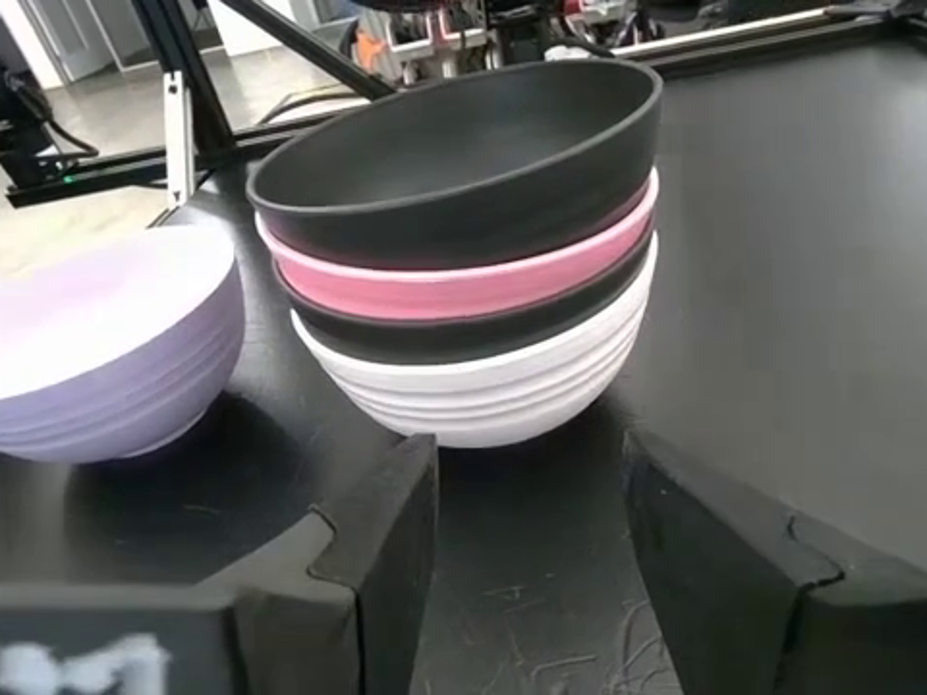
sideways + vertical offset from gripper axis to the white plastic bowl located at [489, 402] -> It's 0.003 m to the left and 0.035 m down.
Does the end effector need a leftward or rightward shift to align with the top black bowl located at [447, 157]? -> Left, that's it.
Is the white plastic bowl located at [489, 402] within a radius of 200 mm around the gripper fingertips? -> Yes.
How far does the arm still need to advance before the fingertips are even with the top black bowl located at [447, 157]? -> Around 0.216 m to go.
